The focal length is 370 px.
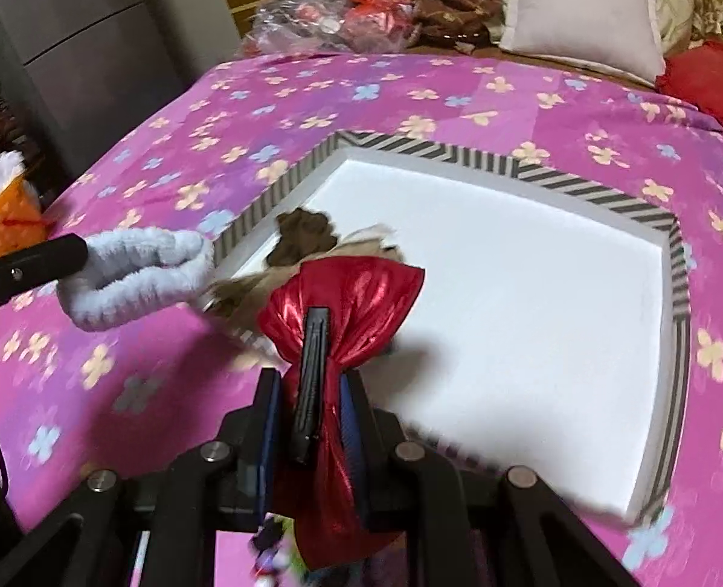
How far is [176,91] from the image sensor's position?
3.862ft

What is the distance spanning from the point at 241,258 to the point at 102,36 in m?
1.25

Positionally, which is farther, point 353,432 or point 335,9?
point 335,9

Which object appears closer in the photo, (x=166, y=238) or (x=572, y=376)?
(x=166, y=238)

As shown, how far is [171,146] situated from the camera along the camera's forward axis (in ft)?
1.69

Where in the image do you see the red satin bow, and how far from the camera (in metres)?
(352, 295), 0.130 metres

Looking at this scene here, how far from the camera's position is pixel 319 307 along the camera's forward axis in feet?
0.41

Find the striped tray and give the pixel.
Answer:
(678, 259)

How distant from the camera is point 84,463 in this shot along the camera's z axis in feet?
0.64

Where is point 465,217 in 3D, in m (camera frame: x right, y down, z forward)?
(0.085, -0.060, 0.286)

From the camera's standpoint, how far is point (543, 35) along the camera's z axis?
0.59 m

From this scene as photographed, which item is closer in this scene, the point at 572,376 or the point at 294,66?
the point at 572,376

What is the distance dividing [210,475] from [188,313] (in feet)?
0.77

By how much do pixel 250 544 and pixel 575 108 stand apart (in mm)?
537

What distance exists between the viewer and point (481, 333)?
0.22 metres

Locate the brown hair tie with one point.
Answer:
(307,229)

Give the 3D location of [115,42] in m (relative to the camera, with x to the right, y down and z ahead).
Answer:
(-0.819, -0.891, 0.853)

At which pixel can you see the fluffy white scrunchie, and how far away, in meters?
[141, 274], 0.157 meters

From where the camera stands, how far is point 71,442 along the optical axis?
8.12 inches

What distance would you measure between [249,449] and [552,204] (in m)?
0.29

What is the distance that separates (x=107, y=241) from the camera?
143mm
